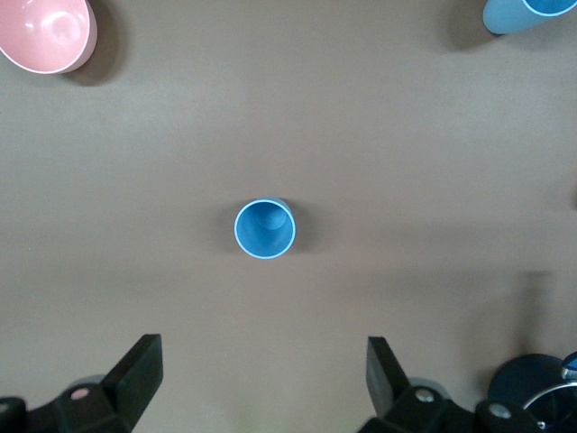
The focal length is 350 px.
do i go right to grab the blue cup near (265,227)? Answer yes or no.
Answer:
No.
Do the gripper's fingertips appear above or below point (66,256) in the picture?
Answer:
In the picture, the gripper's fingertips are below point (66,256).
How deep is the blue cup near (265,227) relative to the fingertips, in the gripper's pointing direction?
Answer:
About 39.6 cm along the axis.
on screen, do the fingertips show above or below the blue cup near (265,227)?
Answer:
In the photo, the fingertips are below the blue cup near (265,227).
